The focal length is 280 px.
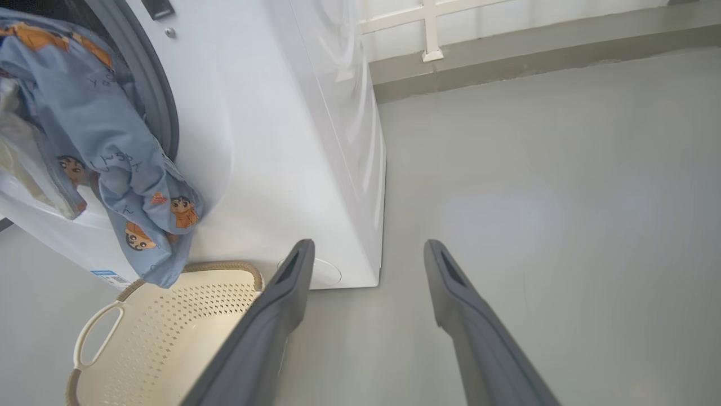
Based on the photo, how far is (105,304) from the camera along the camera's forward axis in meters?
0.633

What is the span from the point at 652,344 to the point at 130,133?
647 millimetres

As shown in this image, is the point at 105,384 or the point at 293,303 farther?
the point at 105,384

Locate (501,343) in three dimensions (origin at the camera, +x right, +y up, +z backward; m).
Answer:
(0.033, -0.032, -0.064)

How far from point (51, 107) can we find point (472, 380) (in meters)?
0.361

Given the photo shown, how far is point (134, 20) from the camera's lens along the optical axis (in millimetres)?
222

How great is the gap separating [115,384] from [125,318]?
9.8cm

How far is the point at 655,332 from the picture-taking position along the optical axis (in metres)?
0.345

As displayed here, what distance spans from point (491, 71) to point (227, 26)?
34.82 inches

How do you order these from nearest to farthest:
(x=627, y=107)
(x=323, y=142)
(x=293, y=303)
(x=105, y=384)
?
(x=293, y=303) → (x=323, y=142) → (x=105, y=384) → (x=627, y=107)

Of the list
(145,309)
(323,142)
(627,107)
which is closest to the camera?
(323,142)

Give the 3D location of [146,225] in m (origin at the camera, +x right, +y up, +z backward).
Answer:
(-0.255, -0.027, -0.330)

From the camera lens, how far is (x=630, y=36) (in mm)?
767

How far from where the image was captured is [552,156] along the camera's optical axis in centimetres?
60.9

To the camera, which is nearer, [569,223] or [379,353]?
[379,353]

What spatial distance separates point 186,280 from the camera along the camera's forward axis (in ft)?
1.578

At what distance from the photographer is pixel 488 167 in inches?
25.06

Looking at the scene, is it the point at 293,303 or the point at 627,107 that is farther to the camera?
the point at 627,107

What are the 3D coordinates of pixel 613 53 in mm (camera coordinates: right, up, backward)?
(754, 446, -798)

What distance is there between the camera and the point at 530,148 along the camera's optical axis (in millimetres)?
645

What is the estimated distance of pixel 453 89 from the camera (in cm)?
91.4

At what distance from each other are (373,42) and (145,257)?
0.933m

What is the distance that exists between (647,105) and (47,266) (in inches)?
68.14
